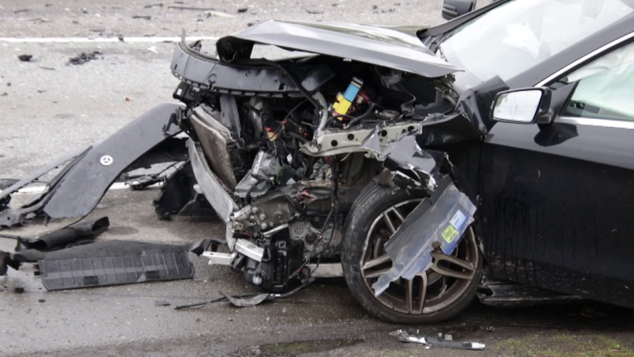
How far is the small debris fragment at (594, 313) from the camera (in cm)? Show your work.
Endpoints: (581, 309), (605, 316)
Physical span: about 13.6 cm
Apparent span = sqrt((605 - 581)^2 + (316 - 309)^2) = 25 px
Focal length: about 770 px
Distance = focal length * physical span / apparent span = 770 * 13.6 / 25 = 418.9 cm
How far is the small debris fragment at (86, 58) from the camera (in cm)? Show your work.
Endpoints: (68, 63), (100, 52)
Physical span: about 39.7 cm
Apparent span = sqrt((100 - 68)^2 + (63 - 52)^2) = 34 px
Distance = focal length * physical span / apparent span = 770 * 39.7 / 34 = 899.1 cm
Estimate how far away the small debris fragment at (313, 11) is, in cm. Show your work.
Endpoints: (305, 10), (323, 12)
Physical span: about 26.1 cm
Apparent span = sqrt((323 - 305)^2 + (12 - 10)^2) = 18 px
Distance = focal length * physical span / apparent span = 770 * 26.1 / 18 = 1116.5 cm
